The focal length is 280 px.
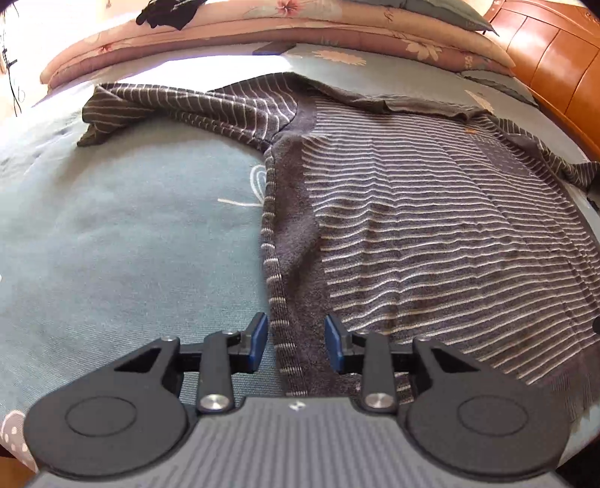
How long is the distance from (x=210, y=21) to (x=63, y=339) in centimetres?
94.0

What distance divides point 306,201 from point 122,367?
0.658 feet

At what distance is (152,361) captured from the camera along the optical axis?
81 mm

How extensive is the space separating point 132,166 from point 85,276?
0.148 metres

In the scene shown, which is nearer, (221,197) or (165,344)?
(165,344)

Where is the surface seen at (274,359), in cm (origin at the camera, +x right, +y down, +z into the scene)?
(-1.6, 7.2, 16.5)

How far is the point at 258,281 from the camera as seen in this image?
19.9cm

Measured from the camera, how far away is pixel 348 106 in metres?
0.396

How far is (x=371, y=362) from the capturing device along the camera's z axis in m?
0.080

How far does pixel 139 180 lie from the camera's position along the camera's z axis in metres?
0.261

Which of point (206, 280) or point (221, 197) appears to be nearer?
point (206, 280)

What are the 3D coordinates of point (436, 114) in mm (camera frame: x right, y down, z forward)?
(242, -232, 418)

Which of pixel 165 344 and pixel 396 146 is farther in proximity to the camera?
pixel 396 146

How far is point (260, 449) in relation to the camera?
45 millimetres

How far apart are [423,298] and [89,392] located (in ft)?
0.667

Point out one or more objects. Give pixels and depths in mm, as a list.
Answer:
- grey sweater (431, 210): 255 mm
- teal bedsheet (131, 225): 223 mm

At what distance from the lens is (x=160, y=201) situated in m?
0.242

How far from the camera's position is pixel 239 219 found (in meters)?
0.233
